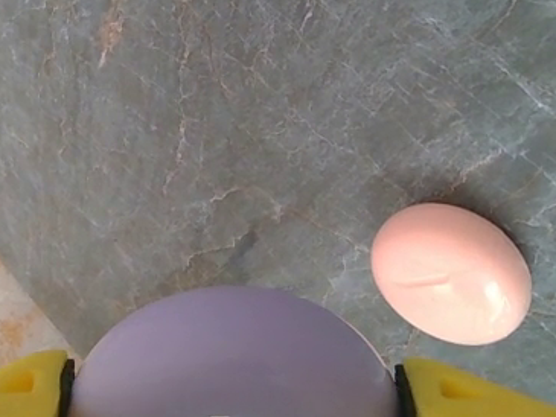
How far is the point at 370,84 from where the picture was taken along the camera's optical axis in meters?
0.179

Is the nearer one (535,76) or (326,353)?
(326,353)

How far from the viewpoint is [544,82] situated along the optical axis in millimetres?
148

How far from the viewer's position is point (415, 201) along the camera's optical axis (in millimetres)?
198

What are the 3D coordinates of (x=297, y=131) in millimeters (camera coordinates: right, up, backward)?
(7, 27, -210)

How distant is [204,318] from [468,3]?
111mm

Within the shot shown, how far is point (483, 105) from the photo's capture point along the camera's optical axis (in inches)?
6.38

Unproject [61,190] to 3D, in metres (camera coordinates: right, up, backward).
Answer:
(-0.136, 0.011, -0.367)

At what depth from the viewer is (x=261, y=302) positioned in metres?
0.080

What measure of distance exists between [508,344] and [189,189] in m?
0.147

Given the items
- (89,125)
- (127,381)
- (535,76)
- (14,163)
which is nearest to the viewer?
(127,381)

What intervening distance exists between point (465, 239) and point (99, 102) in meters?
0.183

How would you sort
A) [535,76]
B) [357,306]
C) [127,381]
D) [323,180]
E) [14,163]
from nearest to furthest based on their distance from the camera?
[127,381] < [535,76] < [323,180] < [357,306] < [14,163]

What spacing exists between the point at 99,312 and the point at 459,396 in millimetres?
413

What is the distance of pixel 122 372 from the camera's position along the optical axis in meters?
0.075

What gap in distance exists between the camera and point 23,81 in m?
0.313

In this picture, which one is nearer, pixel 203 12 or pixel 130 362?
pixel 130 362

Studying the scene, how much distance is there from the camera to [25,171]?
0.386 m

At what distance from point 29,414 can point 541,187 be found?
0.468 feet

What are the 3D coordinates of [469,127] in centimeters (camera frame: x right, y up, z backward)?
(5.4, 2.3, -16.9)

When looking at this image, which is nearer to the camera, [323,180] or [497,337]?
[497,337]

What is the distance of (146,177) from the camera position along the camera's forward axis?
0.293 m

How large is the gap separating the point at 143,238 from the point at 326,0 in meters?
0.201
